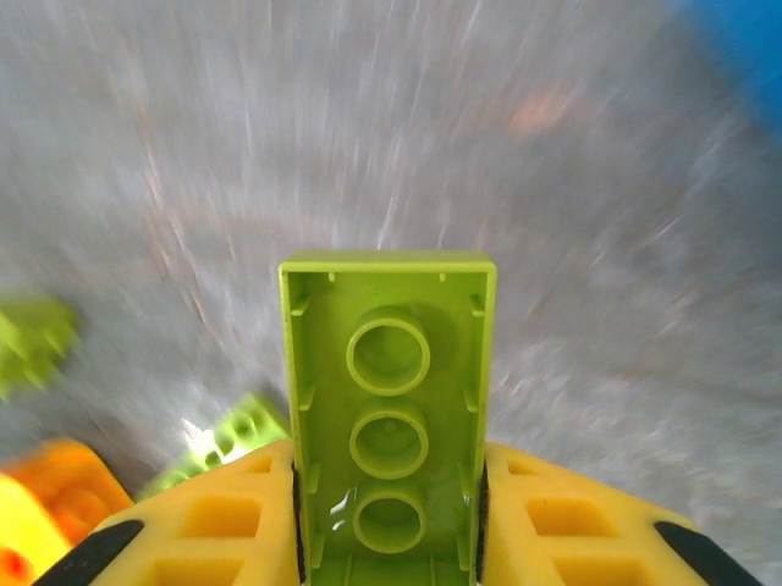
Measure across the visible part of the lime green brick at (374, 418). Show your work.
True span ≈ 3.2 cm
Endpoints: (291, 418), (484, 418)
Apparent span = 484 - 291 = 193 px
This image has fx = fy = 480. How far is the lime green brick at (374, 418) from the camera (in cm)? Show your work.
Distance from the camera = focal length · true span / apparent span = 480 · 3.2 / 193 = 8.0 cm
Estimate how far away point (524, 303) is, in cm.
17.3
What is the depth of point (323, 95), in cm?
18.1
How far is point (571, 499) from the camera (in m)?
0.069
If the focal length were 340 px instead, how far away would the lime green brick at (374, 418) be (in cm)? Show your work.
Distance from the camera = focal length · true span / apparent span = 340 · 3.2 / 193 = 5.6 cm
